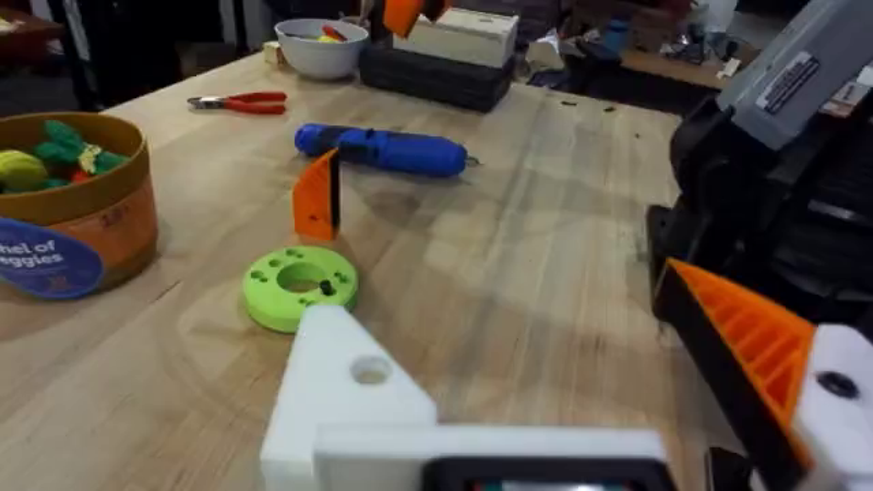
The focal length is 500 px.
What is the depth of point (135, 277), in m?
0.402
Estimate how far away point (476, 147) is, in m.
0.682
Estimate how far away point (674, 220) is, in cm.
47.9
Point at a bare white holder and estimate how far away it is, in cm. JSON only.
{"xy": [347, 396], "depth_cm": 12.4}
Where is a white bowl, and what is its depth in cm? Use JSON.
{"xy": [321, 44], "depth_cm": 77.4}
